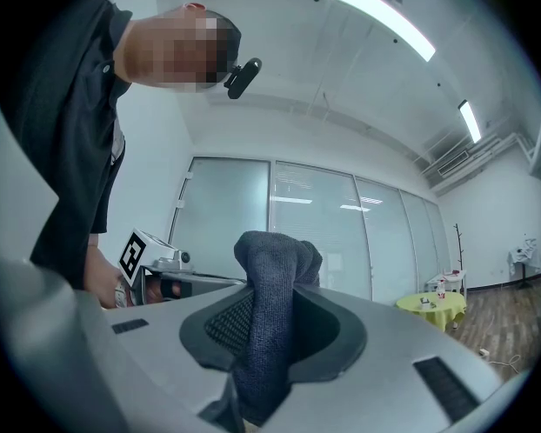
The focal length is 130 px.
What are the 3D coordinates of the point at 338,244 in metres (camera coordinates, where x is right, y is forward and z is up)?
(0.669, 1.185, -0.278)

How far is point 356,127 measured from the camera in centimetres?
187.3

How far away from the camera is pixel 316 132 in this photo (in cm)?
172.5

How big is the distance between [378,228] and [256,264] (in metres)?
1.79

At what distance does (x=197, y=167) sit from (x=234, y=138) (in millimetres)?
583

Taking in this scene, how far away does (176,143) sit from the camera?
3.262 feet

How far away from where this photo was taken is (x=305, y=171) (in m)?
1.44

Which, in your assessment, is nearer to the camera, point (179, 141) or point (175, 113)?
point (175, 113)

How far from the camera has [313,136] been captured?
1.67 meters

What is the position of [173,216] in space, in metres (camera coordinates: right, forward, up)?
(-0.892, 1.056, 0.005)

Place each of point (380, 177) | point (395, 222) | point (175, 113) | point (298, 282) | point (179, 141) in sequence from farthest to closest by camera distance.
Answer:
point (380, 177) > point (395, 222) > point (179, 141) > point (175, 113) > point (298, 282)

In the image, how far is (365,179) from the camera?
1557mm

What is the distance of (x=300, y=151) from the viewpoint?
1522 millimetres

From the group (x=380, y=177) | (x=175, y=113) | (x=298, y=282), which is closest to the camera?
(x=298, y=282)

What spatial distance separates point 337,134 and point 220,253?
7.810ft

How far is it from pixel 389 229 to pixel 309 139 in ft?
5.29

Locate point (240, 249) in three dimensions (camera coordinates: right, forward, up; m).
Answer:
(-0.026, 0.110, -0.028)

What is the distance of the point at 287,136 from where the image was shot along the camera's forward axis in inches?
62.84

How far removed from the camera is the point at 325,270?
3.560 feet

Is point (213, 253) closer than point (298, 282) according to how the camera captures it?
No

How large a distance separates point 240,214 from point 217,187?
37.5cm

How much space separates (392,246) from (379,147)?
196.9 cm

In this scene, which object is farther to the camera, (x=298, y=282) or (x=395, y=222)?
(x=395, y=222)
